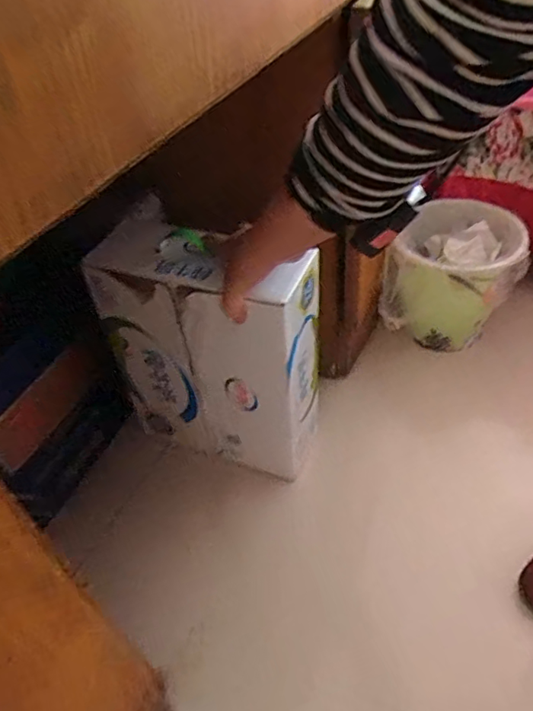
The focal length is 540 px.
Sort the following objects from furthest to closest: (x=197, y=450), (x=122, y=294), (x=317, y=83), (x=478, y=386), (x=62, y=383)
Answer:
1. (x=478, y=386)
2. (x=197, y=450)
3. (x=62, y=383)
4. (x=122, y=294)
5. (x=317, y=83)

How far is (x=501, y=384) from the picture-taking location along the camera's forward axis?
0.995m

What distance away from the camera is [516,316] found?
1001 millimetres

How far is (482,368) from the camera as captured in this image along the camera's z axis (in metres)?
1.002

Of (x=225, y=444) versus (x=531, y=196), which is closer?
(x=225, y=444)

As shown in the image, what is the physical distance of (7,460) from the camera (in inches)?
29.73

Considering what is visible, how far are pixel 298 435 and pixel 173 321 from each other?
0.252 m

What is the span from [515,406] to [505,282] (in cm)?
26.4

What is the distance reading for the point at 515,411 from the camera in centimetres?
98.5

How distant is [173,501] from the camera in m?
0.842

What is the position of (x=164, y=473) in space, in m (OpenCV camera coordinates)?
(-0.163, 0.187, 0.852)

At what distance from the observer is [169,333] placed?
2.210ft

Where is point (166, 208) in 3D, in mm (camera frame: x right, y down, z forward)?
(-125, -182, 666)

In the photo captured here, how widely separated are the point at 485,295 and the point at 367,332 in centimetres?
19.9

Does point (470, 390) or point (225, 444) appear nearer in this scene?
point (225, 444)

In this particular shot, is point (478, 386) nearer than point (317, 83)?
No

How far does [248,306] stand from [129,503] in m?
0.422

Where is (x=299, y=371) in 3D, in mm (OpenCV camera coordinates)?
(43, 21, 694)

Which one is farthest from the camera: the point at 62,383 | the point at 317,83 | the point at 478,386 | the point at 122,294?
the point at 478,386

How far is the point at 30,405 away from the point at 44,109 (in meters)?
0.587

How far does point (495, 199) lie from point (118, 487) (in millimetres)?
792

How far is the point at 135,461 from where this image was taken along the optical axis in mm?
853

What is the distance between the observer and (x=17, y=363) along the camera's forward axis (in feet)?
2.376
